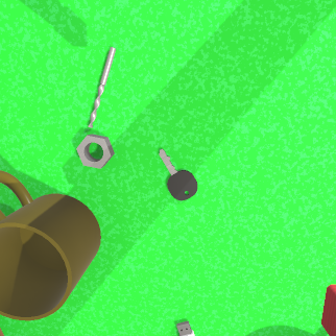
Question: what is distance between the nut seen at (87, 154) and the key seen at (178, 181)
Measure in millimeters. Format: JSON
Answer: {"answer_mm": 82}

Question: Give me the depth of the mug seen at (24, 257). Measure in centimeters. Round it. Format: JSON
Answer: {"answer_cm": 32}

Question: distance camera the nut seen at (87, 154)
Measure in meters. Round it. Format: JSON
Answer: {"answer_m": 0.30}

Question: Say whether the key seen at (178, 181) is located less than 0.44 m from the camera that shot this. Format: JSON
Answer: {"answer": true}

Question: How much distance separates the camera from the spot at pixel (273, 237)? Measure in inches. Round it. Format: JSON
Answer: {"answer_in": 12}

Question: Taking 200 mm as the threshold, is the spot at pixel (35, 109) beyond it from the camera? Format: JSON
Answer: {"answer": true}

